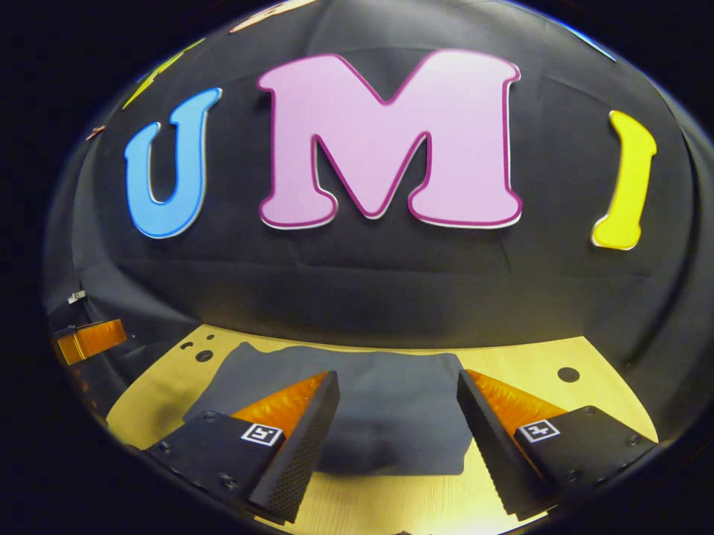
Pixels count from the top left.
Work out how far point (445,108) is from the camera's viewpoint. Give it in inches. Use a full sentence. Seen from the camera, point (445,108) lies at a depth of 9 in.
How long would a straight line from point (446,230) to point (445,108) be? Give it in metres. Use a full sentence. Measured point to point, point (446,230) and point (445,108) are 0.20 m apart.
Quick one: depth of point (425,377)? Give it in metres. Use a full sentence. The range from the camera to point (425,377) is 0.39 m.
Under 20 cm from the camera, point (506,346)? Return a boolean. false
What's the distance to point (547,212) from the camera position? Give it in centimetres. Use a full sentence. In camera coordinates, point (547,212) has a depth of 26 cm.
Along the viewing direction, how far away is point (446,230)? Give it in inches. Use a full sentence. From the viewpoint of this photo, point (446,230) is 12 in away.
